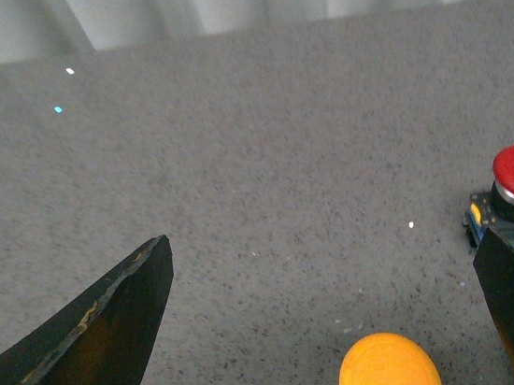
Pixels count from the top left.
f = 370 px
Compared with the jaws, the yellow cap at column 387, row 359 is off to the right.
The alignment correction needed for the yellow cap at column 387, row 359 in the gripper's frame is 3.2 centimeters right and 6.9 centimeters down.
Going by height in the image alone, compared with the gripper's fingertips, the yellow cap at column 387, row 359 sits lower.
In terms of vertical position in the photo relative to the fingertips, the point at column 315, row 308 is further down.
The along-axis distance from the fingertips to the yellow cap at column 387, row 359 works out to 1.0 centimeters.
